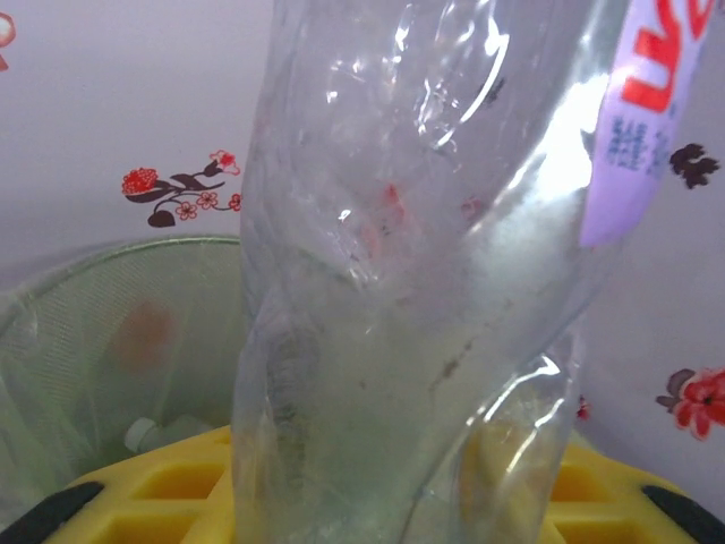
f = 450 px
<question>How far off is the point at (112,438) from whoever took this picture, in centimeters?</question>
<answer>39.0cm.</answer>
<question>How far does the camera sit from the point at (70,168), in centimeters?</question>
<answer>36.5cm.</answer>
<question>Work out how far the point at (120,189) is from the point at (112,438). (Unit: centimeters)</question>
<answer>22.1cm.</answer>
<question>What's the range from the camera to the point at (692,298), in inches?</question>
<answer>23.1in.</answer>
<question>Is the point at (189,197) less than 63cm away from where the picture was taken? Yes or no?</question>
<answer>Yes.</answer>
